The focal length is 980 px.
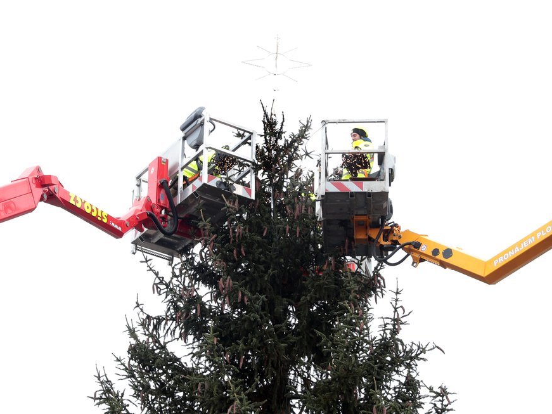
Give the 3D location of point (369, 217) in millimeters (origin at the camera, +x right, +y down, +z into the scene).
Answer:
(1656, 192, 17483)

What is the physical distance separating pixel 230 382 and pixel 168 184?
13.6 ft

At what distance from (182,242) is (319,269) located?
290cm

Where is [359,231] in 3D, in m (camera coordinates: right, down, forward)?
(1.50, 0.45, 17.75)

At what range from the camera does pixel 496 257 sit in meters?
17.0

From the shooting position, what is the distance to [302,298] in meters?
17.5

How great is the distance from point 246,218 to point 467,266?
4.07 metres

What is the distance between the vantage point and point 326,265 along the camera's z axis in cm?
1765

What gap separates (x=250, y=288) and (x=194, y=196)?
1.93 meters

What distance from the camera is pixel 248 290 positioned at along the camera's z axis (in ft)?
57.2

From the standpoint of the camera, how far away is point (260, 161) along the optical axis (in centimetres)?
1825

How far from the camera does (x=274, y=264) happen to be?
18.0 metres

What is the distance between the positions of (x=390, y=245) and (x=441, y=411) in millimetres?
3211

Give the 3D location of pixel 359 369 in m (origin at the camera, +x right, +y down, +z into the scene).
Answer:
(1.32, 2.59, 15.60)

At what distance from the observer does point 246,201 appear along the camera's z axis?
1812 centimetres

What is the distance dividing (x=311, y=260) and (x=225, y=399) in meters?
3.44

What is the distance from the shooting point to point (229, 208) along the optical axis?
56.9ft

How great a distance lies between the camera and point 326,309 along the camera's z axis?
17.9m
